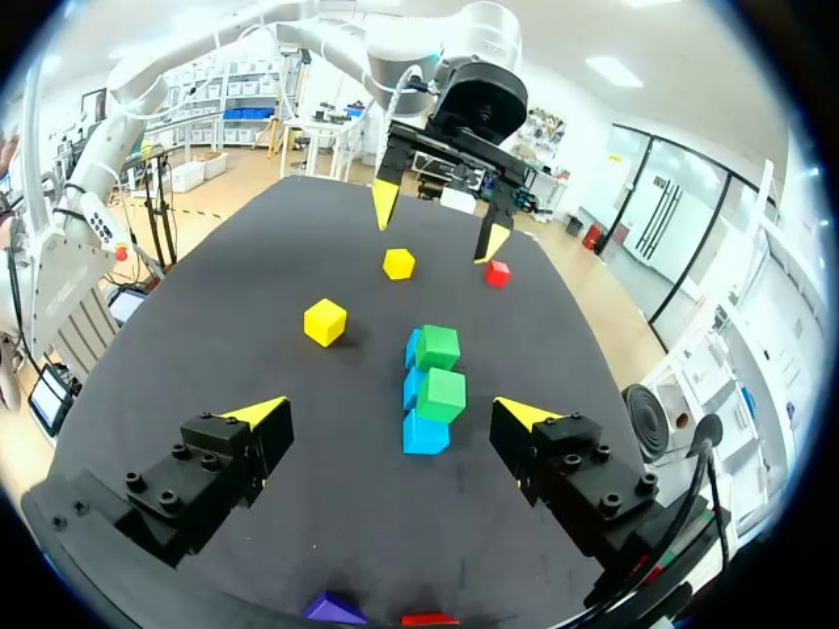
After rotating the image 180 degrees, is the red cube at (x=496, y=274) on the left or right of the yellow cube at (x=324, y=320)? Left
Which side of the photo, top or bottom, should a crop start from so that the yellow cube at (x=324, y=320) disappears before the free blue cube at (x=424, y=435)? Top
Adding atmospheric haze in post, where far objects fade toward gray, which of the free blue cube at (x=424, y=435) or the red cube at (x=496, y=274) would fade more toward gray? The red cube
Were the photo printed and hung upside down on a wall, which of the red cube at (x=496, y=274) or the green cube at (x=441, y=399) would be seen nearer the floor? The red cube
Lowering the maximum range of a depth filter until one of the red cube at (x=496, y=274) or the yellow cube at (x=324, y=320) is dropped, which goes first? The red cube
